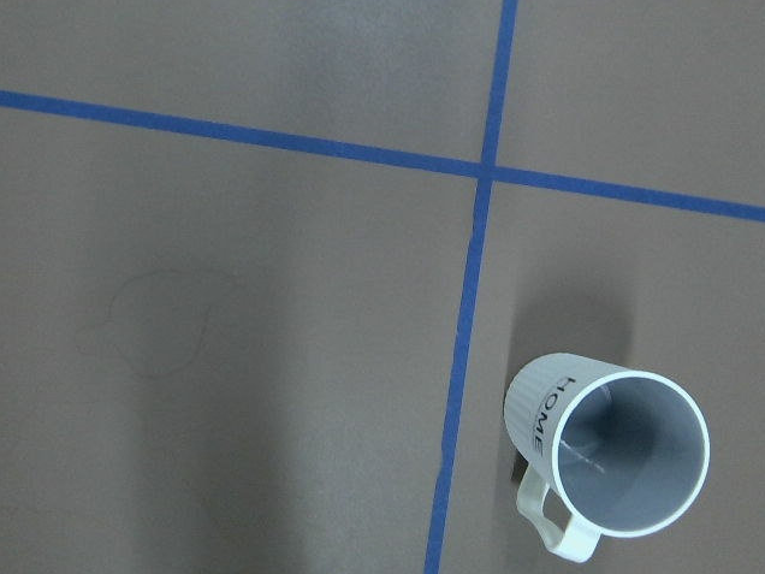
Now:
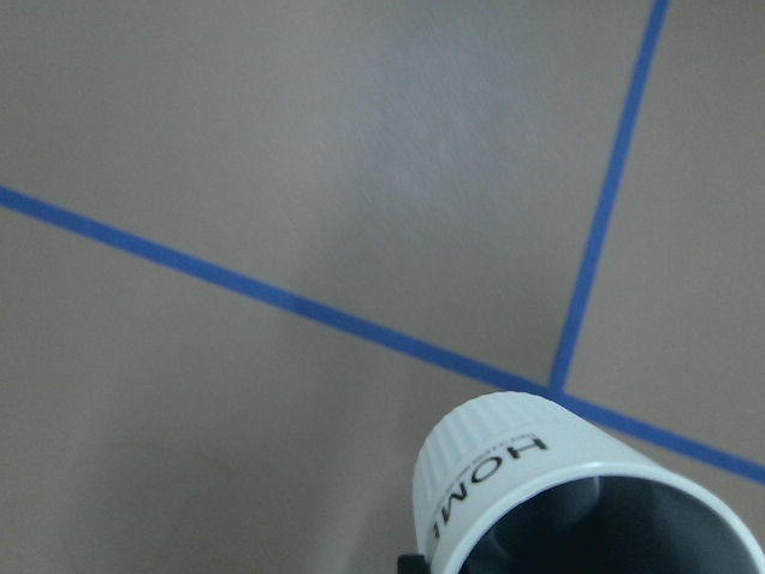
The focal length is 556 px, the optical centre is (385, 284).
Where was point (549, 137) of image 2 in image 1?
out of view
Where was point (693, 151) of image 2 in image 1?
out of view
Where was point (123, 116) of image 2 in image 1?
[105, 29]
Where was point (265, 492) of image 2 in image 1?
[291, 310]
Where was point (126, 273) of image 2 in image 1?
[143, 161]
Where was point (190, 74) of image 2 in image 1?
out of view
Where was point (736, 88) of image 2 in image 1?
out of view
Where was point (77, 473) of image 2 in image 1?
[147, 320]
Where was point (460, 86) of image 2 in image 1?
out of view
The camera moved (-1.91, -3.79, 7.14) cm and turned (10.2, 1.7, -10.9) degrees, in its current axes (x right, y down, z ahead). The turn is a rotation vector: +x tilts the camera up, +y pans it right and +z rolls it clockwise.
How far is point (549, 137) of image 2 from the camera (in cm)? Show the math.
Same point in image 1: out of view, so can't triangulate
Depth ≈ 32.5 cm
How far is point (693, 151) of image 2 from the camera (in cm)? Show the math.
Same point in image 1: out of view, so can't triangulate
Depth ≈ 33.5 cm
